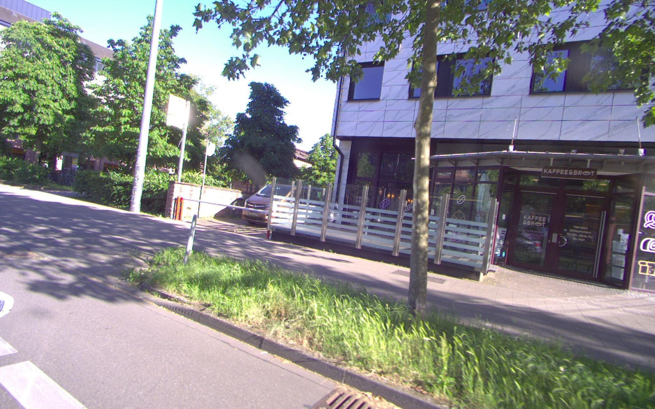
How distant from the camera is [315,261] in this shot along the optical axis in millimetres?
8762

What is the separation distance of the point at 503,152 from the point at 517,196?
1.74 m

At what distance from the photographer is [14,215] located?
10.4 meters

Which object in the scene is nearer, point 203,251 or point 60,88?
point 203,251

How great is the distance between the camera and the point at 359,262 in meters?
9.31

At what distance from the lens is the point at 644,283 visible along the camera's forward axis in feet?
31.2

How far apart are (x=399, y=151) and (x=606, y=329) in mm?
10116

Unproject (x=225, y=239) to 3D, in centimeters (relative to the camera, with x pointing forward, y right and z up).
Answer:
(1063, -326, -79)

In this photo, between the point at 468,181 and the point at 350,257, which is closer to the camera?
the point at 350,257

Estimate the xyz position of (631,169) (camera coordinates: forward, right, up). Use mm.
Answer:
(9078, 8163, 1134)

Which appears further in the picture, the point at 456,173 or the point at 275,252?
the point at 456,173

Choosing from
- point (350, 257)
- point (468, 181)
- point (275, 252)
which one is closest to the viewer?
point (275, 252)

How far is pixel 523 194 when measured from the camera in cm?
1102

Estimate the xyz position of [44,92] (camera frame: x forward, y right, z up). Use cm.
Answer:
(2277, -1927, 789)

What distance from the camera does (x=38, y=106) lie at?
72.5ft

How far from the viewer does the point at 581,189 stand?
12.1 meters

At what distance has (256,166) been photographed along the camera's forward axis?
1135 inches

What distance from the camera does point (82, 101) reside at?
2455 centimetres

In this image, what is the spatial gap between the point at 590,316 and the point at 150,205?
17.8 metres

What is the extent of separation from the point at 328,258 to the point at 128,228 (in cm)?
646

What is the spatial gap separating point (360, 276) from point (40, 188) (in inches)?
938

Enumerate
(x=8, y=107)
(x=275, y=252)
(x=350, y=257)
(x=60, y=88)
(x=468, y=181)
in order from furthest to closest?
1. (x=60, y=88)
2. (x=8, y=107)
3. (x=468, y=181)
4. (x=350, y=257)
5. (x=275, y=252)

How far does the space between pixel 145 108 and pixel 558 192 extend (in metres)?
16.6
